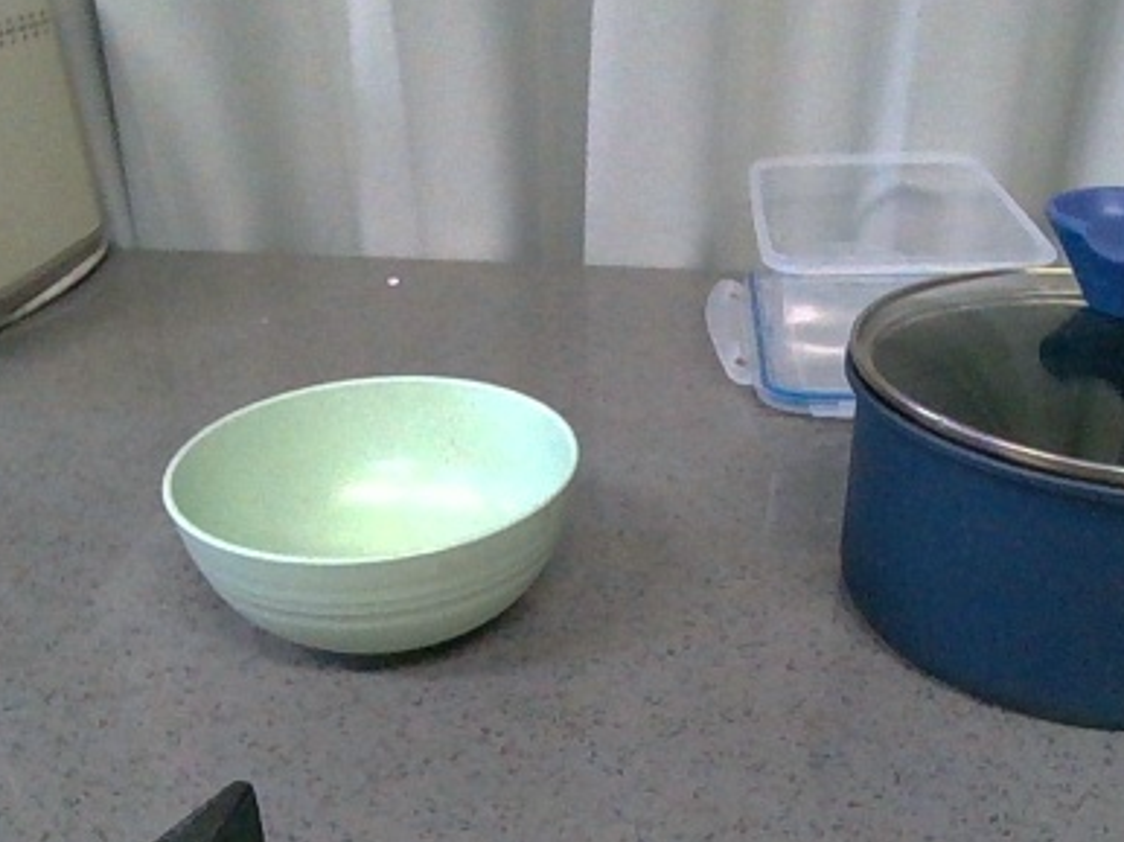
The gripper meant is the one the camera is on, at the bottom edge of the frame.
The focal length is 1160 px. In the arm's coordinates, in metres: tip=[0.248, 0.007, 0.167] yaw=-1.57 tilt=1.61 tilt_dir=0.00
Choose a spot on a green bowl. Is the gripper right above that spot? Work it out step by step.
Green bowl: pixel (371, 514)
Where the gripper would land: below the image
Error right in the image ~ -0.104 m
Error up in the image ~ 0.305 m
Image right, in the arm's axes = (cos(yaw), sin(yaw)) = (cos(-1.57), sin(-1.57)) = (0.001, -1.000)
Image up, in the arm's axes = (-sin(yaw), cos(yaw)) = (1.000, 0.001)
Move = error right * image right + error up * image up = -0.104 * (0.001, -1.000) + 0.305 * (1.000, 0.001) = (0.305, 0.104) m
Goal = tip + move = (0.248, 0.007) + (0.305, 0.104) = (0.553, 0.111) m
Length of the move = sqrt(0.305**2 + 0.104**2) = 0.322 m
Lined up (within 0.02 m)? 0.322 >= 0.02, so no
